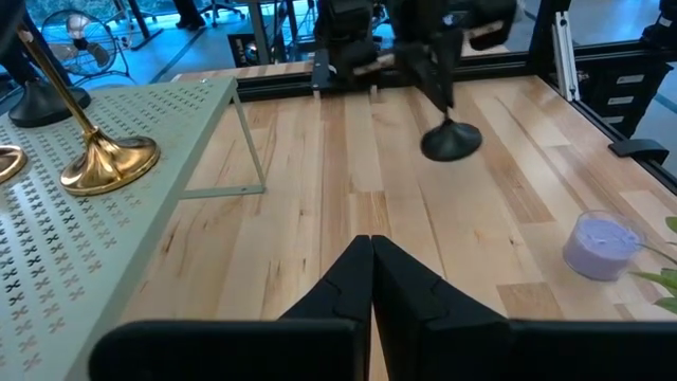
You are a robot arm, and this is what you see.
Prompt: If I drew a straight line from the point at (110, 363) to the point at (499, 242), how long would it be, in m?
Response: It's about 0.371 m.

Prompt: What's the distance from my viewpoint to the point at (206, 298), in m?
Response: I'd estimate 0.335 m.

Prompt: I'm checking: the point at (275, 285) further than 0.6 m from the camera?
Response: No

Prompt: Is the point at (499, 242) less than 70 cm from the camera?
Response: Yes

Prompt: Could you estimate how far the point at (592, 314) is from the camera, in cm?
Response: 28.5 cm from the camera.

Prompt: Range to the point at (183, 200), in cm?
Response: It's about 45.7 cm away.

